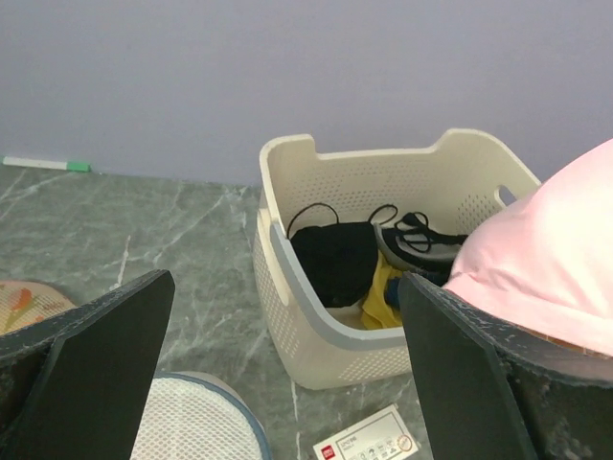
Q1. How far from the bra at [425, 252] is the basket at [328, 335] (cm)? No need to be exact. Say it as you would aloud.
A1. twenty-nine centimetres

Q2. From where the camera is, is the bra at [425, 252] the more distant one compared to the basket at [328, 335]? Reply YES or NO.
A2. YES

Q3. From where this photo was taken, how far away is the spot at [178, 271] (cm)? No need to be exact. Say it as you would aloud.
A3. fifty-seven centimetres

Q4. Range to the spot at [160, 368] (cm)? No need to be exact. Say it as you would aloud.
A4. forty-eight centimetres

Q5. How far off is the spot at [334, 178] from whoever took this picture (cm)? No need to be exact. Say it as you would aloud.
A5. fifty-seven centimetres

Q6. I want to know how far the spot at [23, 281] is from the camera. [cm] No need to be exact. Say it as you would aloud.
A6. forty-seven centimetres

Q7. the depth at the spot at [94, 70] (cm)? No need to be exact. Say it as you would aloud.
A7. fifty-three centimetres

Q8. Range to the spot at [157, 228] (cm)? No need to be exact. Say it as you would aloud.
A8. sixty centimetres

